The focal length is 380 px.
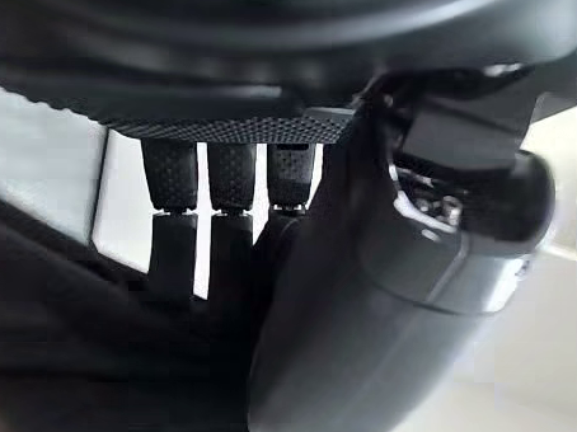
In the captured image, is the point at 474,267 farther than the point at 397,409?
No

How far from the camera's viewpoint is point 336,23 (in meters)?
0.052

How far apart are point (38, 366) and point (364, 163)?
0.102 m

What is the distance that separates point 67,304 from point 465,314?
4.06 inches

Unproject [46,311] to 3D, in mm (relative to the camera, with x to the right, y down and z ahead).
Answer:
(-69, 27, 106)

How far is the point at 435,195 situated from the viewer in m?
0.064

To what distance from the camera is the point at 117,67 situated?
0.179 ft

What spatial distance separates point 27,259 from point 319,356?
0.087 meters

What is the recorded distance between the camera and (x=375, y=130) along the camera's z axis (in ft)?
0.217

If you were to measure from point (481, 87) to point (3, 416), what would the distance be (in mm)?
130

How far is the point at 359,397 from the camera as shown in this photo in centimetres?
8.0

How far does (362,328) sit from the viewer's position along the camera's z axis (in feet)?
0.235

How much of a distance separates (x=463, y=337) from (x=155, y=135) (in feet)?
0.263

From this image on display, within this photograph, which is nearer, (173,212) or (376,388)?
(376,388)

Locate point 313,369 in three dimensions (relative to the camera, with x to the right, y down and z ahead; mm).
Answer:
(5, 32, 80)

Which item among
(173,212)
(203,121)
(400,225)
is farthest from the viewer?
(173,212)

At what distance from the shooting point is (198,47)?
5.3 centimetres

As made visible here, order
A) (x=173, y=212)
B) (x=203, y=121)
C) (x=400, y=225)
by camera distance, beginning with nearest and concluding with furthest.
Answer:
(x=400, y=225), (x=203, y=121), (x=173, y=212)

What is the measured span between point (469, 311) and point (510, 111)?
0.111ft

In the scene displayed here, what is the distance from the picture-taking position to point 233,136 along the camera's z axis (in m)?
0.098

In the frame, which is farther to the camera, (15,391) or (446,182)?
(15,391)

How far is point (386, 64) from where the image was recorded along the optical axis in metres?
0.057

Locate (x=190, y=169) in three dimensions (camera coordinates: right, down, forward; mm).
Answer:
(-33, -15, 127)
